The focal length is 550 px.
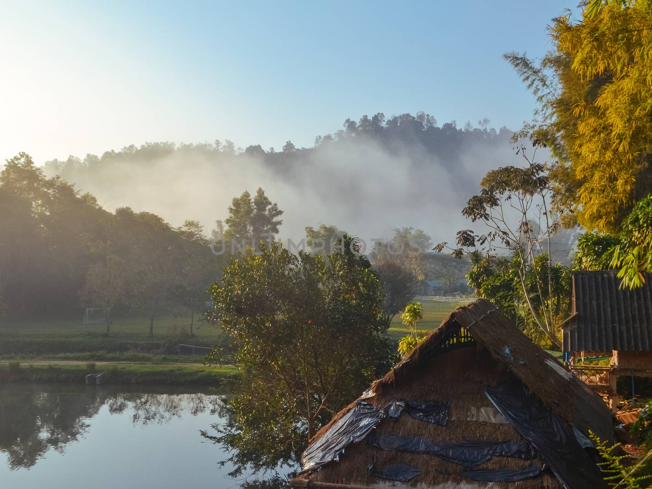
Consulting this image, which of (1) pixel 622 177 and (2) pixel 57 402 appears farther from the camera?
(2) pixel 57 402

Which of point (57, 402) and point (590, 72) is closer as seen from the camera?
point (590, 72)

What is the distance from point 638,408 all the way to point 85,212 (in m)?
42.5

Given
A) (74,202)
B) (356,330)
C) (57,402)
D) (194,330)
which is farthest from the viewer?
(74,202)

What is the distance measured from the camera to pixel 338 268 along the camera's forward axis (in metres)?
12.4

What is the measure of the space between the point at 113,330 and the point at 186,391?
13.0 meters

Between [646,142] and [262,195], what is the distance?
157ft

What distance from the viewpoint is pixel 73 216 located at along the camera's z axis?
4334cm

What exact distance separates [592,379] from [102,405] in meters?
18.1

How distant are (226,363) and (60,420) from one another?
11.1m

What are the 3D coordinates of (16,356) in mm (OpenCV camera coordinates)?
(-15135, 5486, 26506)

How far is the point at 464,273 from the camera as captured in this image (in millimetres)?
79741

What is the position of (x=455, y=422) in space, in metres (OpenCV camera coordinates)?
(1.59, 2.19, 6.77)

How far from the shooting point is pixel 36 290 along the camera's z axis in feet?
129

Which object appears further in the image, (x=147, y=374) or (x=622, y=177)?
(x=147, y=374)

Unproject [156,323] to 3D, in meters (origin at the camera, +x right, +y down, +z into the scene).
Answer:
(-12.28, 5.76, 39.60)

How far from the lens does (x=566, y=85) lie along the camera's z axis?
1820 centimetres

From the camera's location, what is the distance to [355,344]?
40.7 ft

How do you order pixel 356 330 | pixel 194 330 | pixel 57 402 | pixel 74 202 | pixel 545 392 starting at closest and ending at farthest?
pixel 545 392
pixel 356 330
pixel 57 402
pixel 194 330
pixel 74 202

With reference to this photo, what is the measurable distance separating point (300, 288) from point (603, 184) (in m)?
6.54

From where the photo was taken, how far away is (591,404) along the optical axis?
25.4 ft

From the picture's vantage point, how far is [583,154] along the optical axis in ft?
36.6

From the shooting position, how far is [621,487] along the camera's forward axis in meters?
6.21
